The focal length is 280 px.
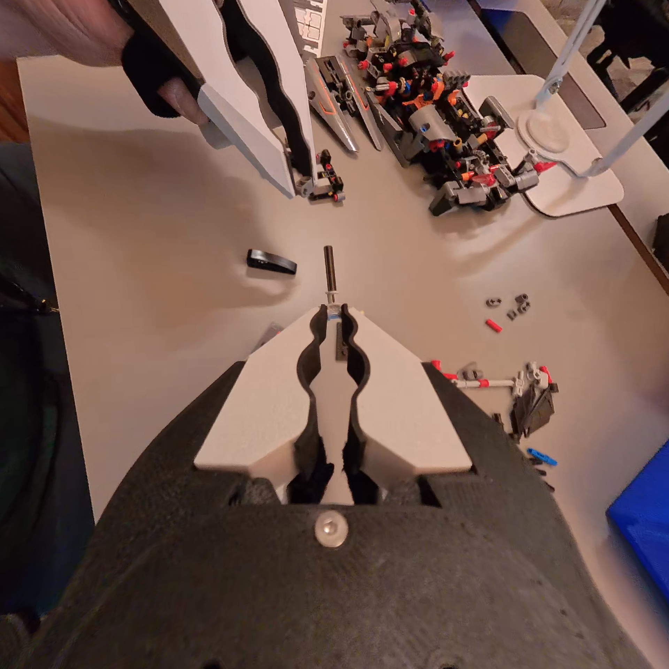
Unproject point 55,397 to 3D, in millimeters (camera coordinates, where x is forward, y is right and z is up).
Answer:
(225, -223, -50)

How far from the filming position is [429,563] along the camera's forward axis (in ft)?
0.149

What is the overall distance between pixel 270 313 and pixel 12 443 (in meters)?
0.192

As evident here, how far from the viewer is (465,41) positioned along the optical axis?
405mm

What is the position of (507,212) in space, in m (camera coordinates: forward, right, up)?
(0.317, 0.195, 0.137)

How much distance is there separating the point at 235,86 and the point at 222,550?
18.8cm

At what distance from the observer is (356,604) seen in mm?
41

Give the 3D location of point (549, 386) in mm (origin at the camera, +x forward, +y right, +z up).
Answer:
(252, 193, -47)

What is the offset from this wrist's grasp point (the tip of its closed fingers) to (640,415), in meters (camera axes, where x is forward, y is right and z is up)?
(0.118, 0.294, -0.093)

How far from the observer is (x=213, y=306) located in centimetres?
21.5

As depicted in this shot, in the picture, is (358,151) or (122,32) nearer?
(122,32)

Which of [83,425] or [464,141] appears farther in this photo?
[464,141]

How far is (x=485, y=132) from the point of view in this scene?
0.298 metres

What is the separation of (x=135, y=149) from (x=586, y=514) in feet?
1.586

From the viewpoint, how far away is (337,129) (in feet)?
0.934

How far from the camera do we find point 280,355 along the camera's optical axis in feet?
0.317

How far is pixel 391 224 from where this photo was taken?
27.7 cm

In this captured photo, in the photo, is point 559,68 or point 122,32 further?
point 559,68

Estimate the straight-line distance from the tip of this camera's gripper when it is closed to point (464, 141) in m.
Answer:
0.269

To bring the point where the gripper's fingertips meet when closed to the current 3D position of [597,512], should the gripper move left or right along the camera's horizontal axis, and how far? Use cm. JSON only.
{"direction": "right", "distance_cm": 21.5}

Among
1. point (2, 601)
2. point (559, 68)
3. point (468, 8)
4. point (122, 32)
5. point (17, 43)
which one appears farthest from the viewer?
point (468, 8)

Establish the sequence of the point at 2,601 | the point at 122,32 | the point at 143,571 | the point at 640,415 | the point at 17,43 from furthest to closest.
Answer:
1. the point at 640,415
2. the point at 2,601
3. the point at 17,43
4. the point at 122,32
5. the point at 143,571

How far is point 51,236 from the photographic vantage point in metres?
0.204

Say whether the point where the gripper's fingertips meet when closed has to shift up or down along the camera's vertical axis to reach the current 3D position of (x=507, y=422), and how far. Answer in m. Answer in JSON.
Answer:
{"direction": "down", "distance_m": 0.090}

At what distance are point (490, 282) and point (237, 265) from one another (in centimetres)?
24.2

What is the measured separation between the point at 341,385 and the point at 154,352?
5.33 inches

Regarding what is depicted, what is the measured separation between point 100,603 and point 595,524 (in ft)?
1.078
